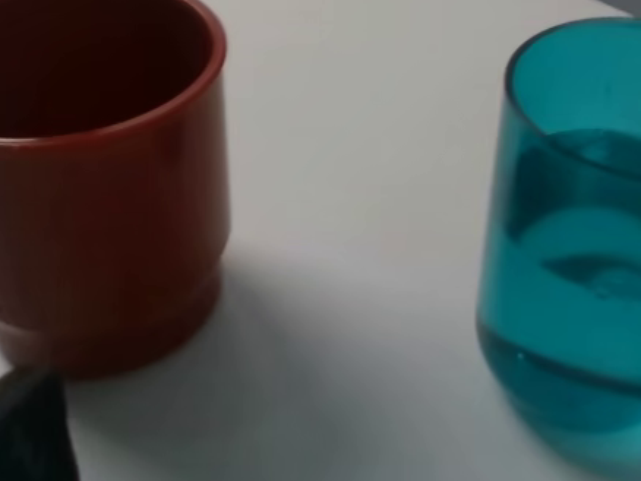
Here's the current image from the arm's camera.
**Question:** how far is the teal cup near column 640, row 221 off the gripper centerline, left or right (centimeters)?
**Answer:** 5.8 to the right

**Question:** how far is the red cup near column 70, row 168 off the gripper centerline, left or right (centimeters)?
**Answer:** 6.9 to the left

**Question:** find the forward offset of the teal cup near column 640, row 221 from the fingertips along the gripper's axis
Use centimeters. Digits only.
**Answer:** 8.1

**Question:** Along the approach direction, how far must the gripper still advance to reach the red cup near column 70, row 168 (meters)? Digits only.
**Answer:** 0.085

